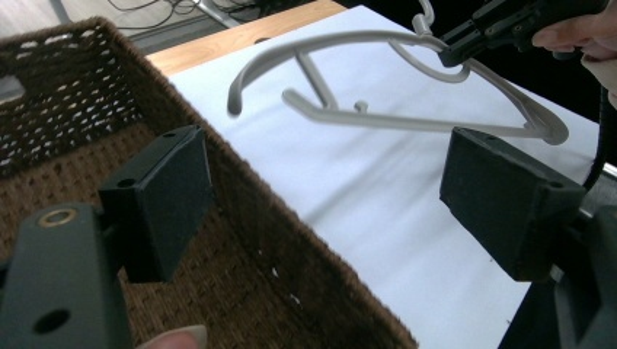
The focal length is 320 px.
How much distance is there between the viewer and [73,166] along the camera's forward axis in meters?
0.332

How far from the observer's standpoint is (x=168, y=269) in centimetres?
7.8

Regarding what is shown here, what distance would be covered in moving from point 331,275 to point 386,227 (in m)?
0.168

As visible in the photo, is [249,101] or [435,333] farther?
[249,101]

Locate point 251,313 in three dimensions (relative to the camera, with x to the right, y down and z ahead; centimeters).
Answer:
(-4.8, 11.6, 26.2)

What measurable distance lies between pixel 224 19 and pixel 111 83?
5.624ft

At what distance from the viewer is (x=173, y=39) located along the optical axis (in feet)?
5.732

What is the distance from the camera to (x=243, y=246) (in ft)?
0.977

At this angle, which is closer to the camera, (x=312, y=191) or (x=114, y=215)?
(x=114, y=215)

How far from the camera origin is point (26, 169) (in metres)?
0.322

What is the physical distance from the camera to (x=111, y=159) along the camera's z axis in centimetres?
34.4

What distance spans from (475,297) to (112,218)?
32.1cm

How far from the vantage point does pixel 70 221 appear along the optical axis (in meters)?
0.066

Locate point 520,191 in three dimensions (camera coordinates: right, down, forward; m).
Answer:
(0.051, 0.004, 0.075)

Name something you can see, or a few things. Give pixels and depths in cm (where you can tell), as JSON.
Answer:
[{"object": "basket", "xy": [66, 93], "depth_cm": 32.0}, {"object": "sheet", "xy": [379, 197], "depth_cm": 36.0}, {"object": "hanger", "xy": [406, 121]}]

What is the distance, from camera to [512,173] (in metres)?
0.077

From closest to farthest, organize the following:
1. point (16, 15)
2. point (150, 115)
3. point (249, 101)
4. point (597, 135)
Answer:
point (150, 115) < point (249, 101) < point (597, 135) < point (16, 15)

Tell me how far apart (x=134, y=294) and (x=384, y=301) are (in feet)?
0.703
